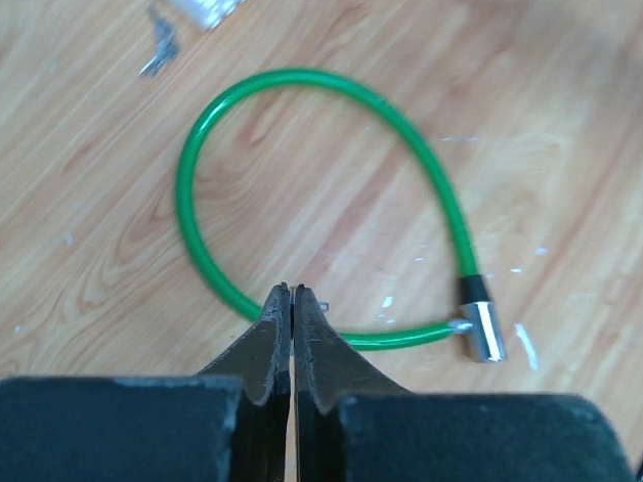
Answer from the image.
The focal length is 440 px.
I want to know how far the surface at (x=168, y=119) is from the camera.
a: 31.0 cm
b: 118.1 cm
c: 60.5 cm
a
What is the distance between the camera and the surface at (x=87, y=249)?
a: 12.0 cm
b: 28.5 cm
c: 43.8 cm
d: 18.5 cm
b
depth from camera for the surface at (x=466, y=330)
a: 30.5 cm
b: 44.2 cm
a
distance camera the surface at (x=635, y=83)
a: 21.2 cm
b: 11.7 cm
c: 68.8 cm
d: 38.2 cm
d
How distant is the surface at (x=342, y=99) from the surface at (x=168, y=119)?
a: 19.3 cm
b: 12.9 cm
b
